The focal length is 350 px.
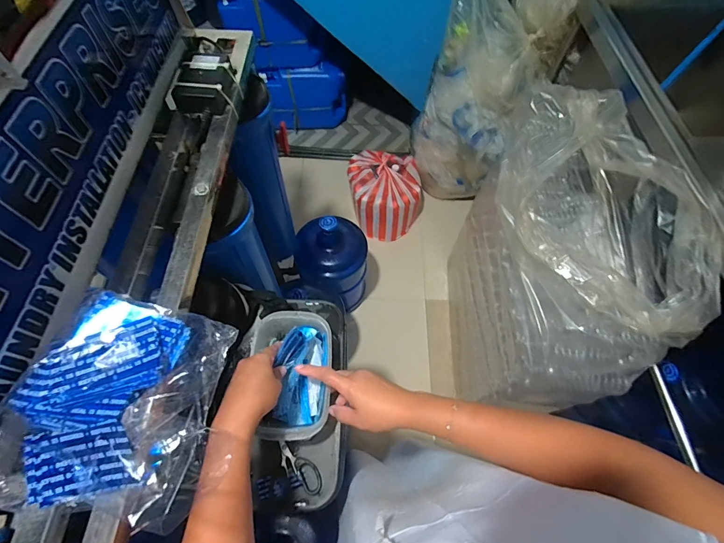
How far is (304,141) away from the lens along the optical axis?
6.444ft

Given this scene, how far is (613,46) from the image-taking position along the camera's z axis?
2.973ft

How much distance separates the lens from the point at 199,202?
0.446m

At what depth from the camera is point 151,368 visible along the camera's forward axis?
12.59 inches

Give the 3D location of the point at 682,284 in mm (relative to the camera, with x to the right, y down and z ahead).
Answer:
(599, 24, 661)

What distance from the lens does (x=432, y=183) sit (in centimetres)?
162.0

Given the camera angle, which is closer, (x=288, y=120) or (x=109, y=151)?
(x=109, y=151)

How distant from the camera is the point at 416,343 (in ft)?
4.994

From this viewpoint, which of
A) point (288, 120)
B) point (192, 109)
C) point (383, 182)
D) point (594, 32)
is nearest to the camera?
point (192, 109)

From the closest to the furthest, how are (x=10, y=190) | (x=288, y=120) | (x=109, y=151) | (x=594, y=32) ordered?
1. (x=10, y=190)
2. (x=109, y=151)
3. (x=594, y=32)
4. (x=288, y=120)

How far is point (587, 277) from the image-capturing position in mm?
717

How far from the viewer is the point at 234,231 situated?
0.509m

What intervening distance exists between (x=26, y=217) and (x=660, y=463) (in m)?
0.608

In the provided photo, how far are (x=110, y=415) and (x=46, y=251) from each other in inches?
7.28

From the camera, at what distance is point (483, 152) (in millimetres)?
1382

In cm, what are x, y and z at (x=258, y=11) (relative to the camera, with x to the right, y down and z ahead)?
(-43.1, -108.1, 147.2)

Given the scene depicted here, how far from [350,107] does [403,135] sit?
0.375 metres

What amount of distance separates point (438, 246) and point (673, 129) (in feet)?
3.133

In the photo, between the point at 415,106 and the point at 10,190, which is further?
the point at 415,106

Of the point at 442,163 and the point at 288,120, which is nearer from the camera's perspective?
the point at 442,163

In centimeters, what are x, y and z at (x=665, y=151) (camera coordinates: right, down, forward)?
(63.5, -25.1, 73.9)

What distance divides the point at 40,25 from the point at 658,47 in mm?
1473

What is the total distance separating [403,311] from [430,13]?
1.167m
